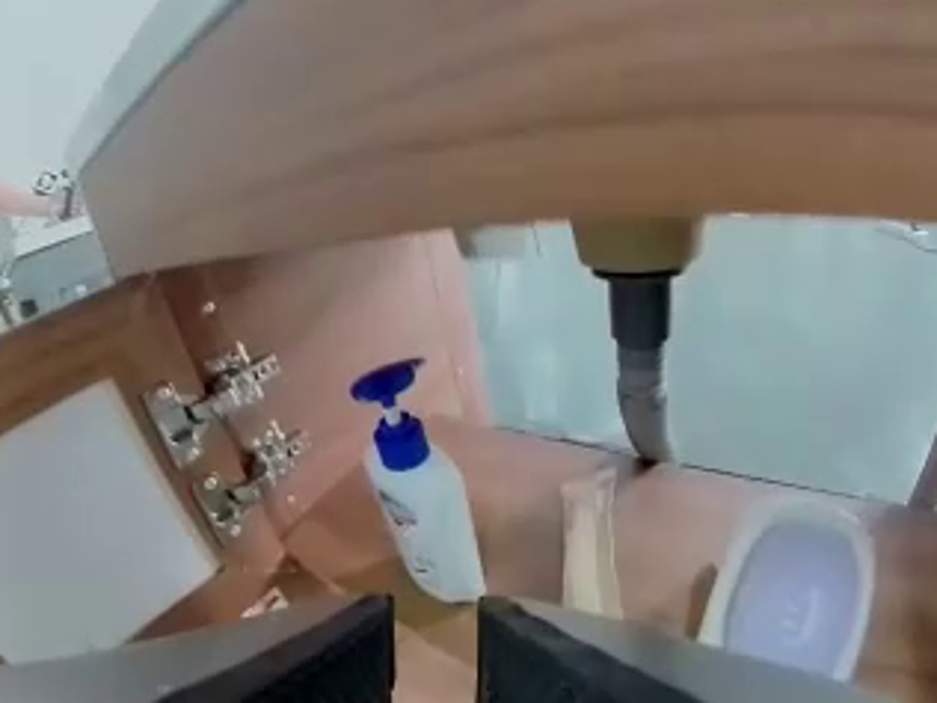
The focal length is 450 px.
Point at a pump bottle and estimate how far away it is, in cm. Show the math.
Pixel: (422, 496)
Opposite edges: (380, 501), (461, 472)
Apparent size = √((461 − 380)² + (501 − 472)²) = 86 px
Actual size ≈ 5.2 cm
Depth = focal length × actual size / apparent size = 450 × 5.2 / 86 = 27.2 cm
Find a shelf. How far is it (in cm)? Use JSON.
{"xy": [508, 479], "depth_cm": 39.7}
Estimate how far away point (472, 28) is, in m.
0.066
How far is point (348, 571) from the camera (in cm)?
34.0
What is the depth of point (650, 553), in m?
0.292
